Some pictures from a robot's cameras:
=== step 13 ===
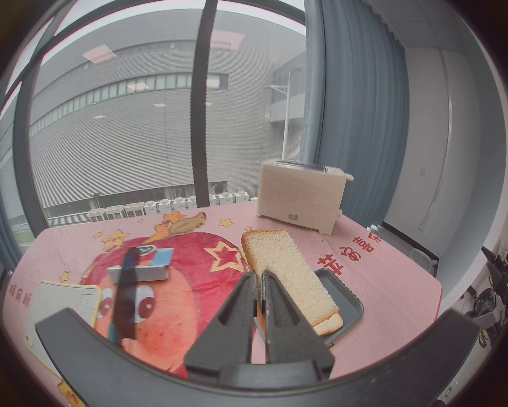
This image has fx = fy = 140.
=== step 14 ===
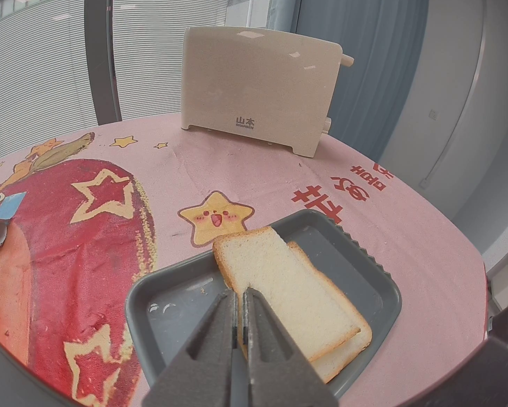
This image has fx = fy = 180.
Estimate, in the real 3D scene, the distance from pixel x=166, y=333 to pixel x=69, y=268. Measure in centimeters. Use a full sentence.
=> The distance of pixel x=166, y=333 from pixel x=69, y=268 is about 8.2 centimeters.
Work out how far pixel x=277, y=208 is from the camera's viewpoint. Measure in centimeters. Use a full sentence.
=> The distance from the camera to pixel x=277, y=208 comes out to 16.4 centimeters.
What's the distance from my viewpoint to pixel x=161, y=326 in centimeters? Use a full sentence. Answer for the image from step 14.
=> The range from the camera to pixel x=161, y=326 is 8.0 centimeters.
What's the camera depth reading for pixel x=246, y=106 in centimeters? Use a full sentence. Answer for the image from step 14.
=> The distance from the camera to pixel x=246, y=106 is 25.2 centimeters.
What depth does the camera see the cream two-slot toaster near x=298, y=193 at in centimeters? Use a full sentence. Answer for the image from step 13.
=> The camera depth at the cream two-slot toaster near x=298, y=193 is 34.6 centimeters.
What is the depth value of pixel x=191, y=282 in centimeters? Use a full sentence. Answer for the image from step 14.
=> The distance between the lens and pixel x=191, y=282 is 10.1 centimeters.
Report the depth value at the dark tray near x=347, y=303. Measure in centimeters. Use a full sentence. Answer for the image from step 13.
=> In camera coordinates, the dark tray near x=347, y=303 has a depth of 16.5 centimeters.
